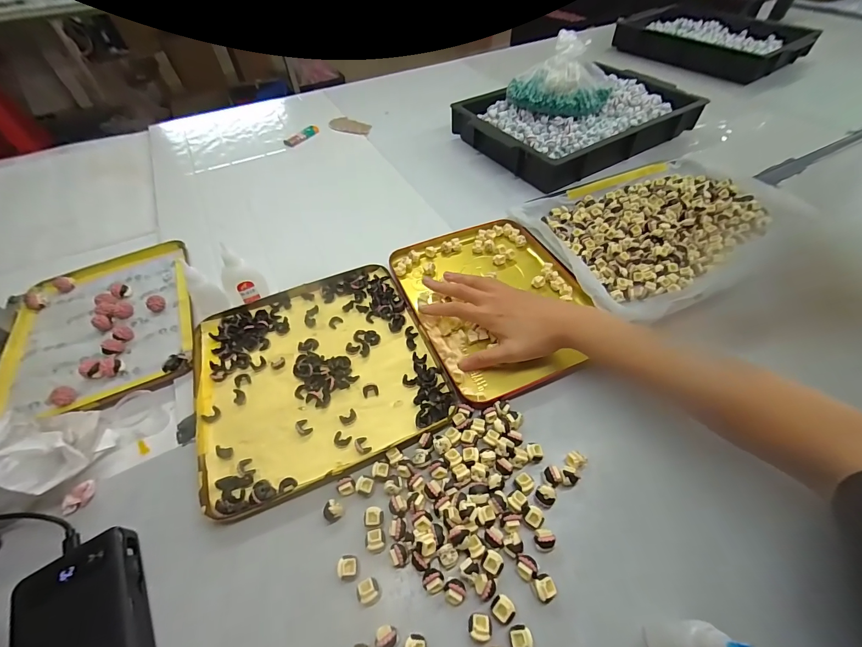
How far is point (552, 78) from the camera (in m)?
0.585
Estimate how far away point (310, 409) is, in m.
0.389
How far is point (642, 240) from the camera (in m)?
0.503
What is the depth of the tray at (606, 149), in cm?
68.6
